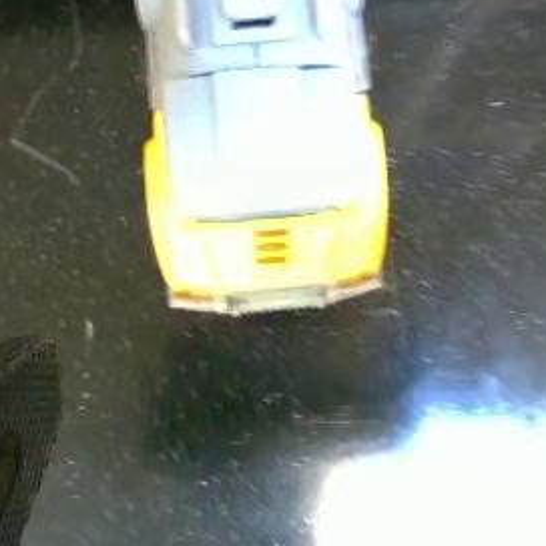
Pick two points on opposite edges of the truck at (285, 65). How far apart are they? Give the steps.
Real size ~ 4.8 cm
Edges: (147, 78), (369, 58)
Apparent size = sqrt((369 - 147)**2 + (78 - 58)**2) = 223 px
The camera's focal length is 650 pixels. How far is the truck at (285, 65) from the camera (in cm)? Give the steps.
Depth = focal length * real size / apparent size = 650 * 4.8 / 223 = 14.0 cm
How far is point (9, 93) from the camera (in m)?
0.196
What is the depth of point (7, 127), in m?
0.194
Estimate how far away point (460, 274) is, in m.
0.201
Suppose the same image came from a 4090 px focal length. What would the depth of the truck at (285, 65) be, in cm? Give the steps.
Depth = focal length * real size / apparent size = 4090 * 4.8 / 223 = 88.0 cm
